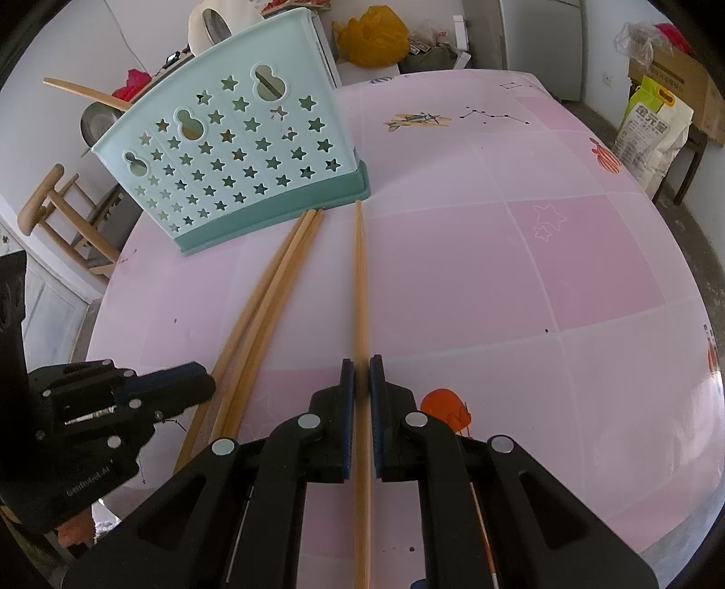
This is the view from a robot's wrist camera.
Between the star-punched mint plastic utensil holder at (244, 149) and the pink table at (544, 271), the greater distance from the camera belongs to the star-punched mint plastic utensil holder.
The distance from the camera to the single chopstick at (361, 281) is 0.16 m.
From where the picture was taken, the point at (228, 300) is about 0.18 m away.
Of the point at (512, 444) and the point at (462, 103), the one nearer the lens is the point at (512, 444).
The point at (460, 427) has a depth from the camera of 0.11 m.
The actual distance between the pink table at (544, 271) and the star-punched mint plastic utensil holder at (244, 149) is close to 0.20 m.
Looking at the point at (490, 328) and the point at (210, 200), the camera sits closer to the point at (490, 328).
